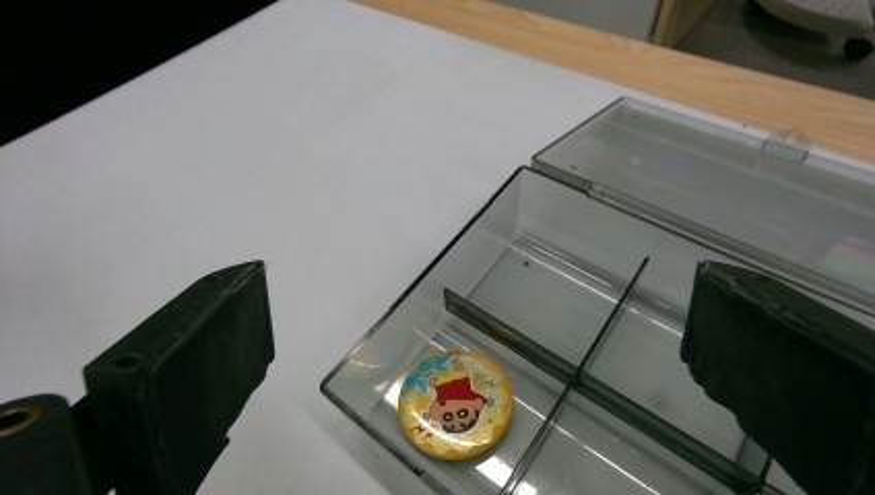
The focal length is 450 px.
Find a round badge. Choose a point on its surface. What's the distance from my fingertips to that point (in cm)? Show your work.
Where the fingertips would meet: at (472, 273), depth ≈ 11.2 cm
Round badge: at (457, 397), depth ≈ 17.1 cm
Forward = object depth - fingertip depth = 17.1 - 11.2 = 5.9 cm
Right of the fingertips ≈ -0.1 cm
Down from the fingertips ≈ 5.1 cm
Straight-line distance = sqrt(forward^2 + right^2 + down^2) = sqrt(5.9^2 + (-0.1)^2 + 5.1^2) = 7.8 cm
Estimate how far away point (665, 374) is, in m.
0.18
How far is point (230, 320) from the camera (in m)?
0.08
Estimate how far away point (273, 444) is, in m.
0.17
